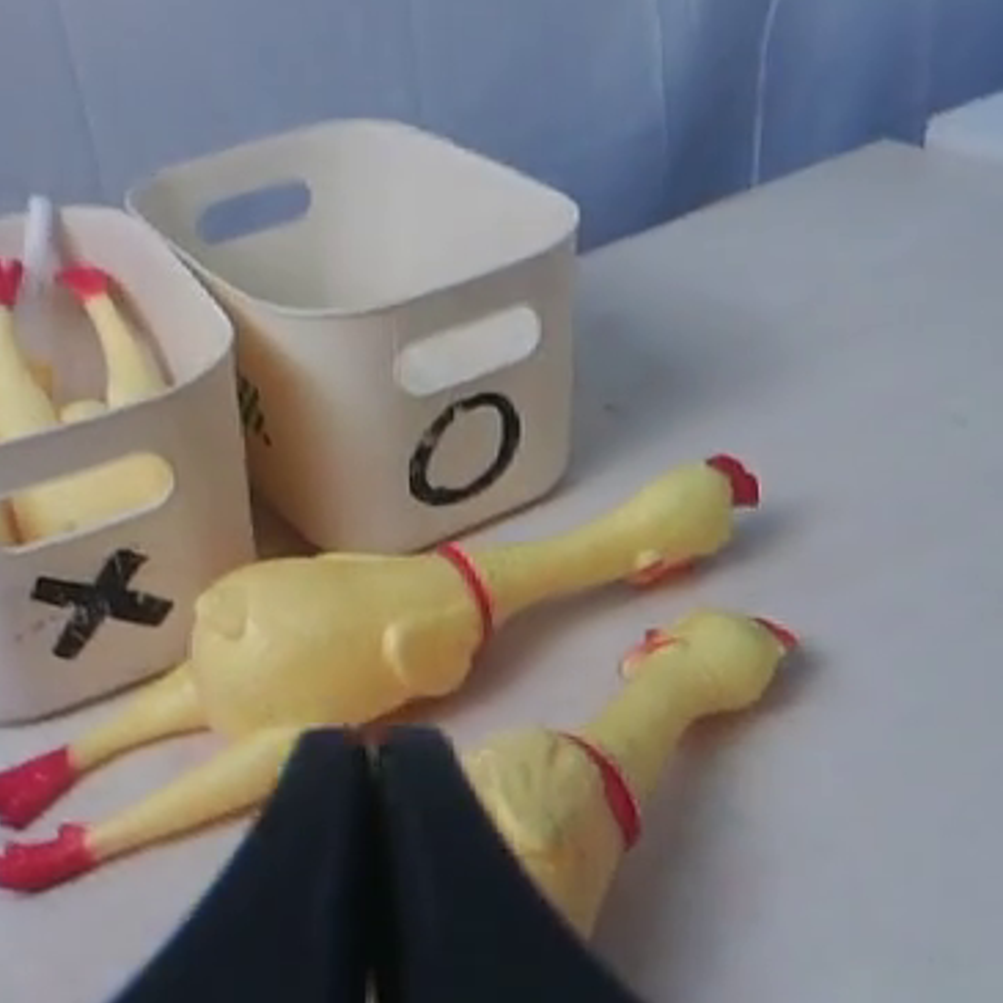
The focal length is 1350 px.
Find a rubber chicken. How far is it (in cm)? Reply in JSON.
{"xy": [339, 636], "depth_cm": 53.2}
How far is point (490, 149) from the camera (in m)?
1.058
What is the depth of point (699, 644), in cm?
54.4
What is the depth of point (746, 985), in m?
0.453
